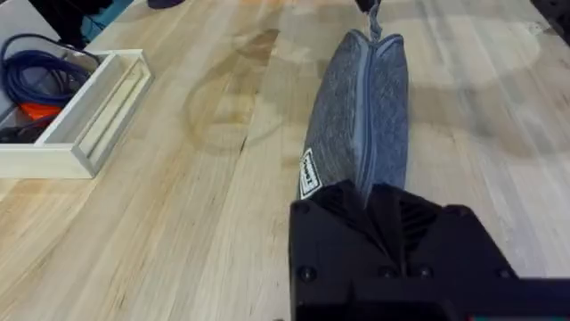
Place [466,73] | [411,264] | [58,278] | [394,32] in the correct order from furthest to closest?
[394,32] > [466,73] > [58,278] > [411,264]

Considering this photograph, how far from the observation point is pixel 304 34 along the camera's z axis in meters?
0.491

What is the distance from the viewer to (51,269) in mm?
264

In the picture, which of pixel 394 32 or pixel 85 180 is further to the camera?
pixel 394 32

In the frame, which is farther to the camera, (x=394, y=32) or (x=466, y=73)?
(x=394, y=32)

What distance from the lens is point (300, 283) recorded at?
0.330 ft

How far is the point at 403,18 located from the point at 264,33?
0.214 meters

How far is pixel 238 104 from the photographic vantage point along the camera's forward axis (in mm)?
388

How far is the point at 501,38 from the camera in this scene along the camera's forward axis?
1.417 feet

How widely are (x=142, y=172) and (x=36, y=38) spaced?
0.726ft

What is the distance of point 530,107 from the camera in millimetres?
339

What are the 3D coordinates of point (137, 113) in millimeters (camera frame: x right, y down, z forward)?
(-176, -61, 395)

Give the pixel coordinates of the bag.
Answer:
(362, 116)

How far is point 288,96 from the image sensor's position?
1.280 ft

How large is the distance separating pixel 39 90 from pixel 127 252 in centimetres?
24.0

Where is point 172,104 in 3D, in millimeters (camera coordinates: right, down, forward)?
(-136, -73, 401)

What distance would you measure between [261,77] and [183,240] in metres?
0.240

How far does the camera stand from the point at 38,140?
310mm
